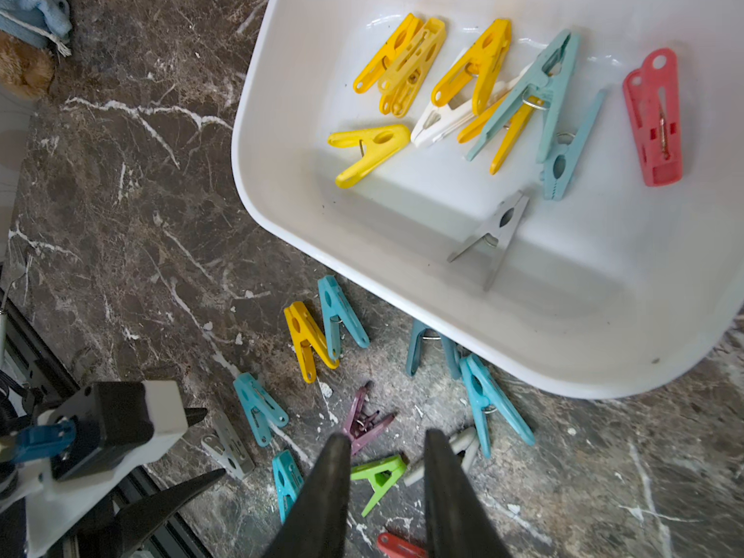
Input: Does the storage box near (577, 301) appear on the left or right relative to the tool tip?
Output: Looks like right.
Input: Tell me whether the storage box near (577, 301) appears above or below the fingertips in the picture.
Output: The storage box near (577, 301) appears above the fingertips in the picture.
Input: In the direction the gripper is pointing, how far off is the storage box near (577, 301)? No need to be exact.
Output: 9 cm from the fingertips.
